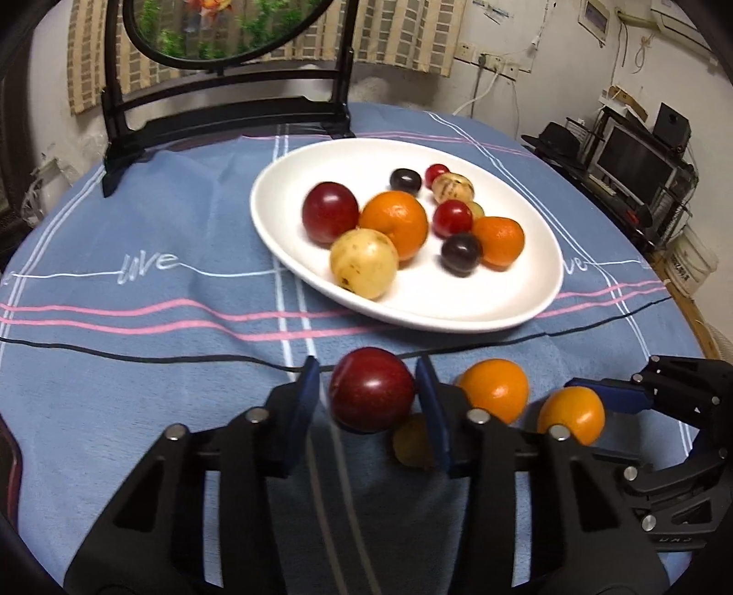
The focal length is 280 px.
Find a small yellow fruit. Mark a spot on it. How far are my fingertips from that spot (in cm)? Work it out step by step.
Where the fingertips would meet: pixel (365, 363), depth ~ 13.1 cm
Small yellow fruit: pixel (362, 261), depth ~ 14.1 cm
Forward = object depth - fingertip depth = 14.1 - 13.1 = 1.0 cm
Right of the fingertips ~ -0.2 cm
Down from the fingertips ~ -4.9 cm
Distance = sqrt(forward**2 + right**2 + down**2) = sqrt(1.0**2 + (-0.2)**2 + (-4.9)**2) = 5.0 cm
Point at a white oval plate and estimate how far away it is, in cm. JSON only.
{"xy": [426, 298], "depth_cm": 17.5}
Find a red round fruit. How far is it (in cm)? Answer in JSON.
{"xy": [372, 385], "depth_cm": 10.3}
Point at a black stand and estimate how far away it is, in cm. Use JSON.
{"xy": [283, 110], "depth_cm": 32.2}
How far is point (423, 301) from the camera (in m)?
0.172
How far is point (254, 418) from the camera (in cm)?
7.5
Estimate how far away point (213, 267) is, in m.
0.174
